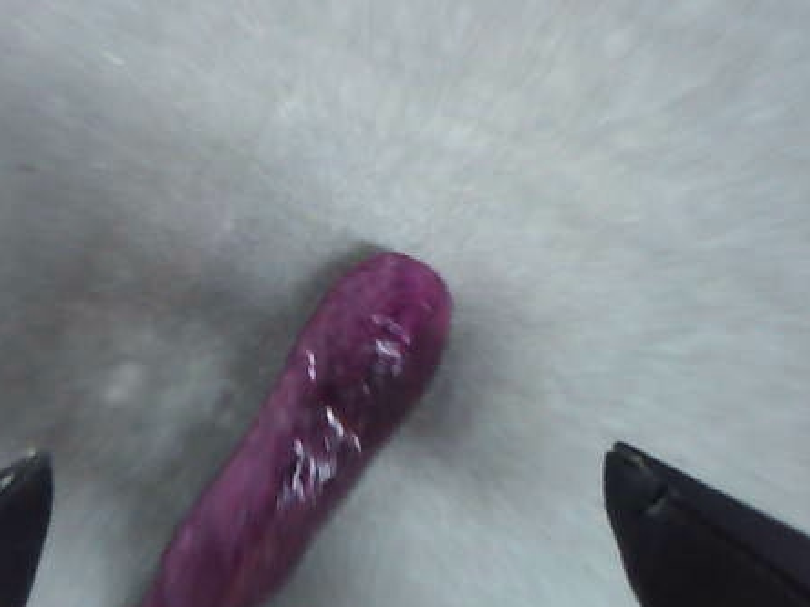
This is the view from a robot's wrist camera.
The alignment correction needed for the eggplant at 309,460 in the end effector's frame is 6 millimetres left and 55 millimetres down.
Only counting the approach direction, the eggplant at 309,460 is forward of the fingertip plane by 96 millimetres.
